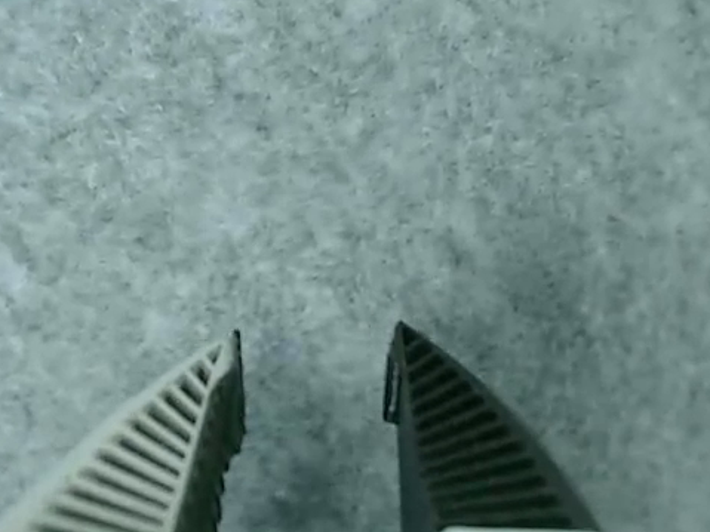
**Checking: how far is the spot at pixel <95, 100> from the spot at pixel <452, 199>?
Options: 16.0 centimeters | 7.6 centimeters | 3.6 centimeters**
7.6 centimeters

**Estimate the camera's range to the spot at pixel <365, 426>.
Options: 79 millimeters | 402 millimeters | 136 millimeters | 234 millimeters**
136 millimeters

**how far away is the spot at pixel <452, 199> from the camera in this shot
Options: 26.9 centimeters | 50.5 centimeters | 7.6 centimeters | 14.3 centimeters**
14.3 centimeters

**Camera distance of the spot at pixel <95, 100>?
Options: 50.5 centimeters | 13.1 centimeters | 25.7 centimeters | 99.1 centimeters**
13.1 centimeters

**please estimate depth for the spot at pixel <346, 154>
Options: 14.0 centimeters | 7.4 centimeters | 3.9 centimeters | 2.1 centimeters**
14.0 centimeters

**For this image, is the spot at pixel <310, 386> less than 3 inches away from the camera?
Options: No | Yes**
No

